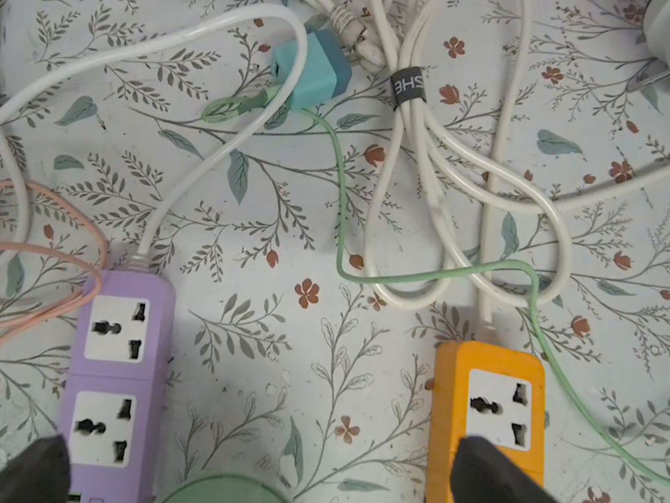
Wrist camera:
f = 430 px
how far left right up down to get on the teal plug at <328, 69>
right: 1.6 in; up: 1.5 in
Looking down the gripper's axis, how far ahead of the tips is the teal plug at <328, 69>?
9.5 in
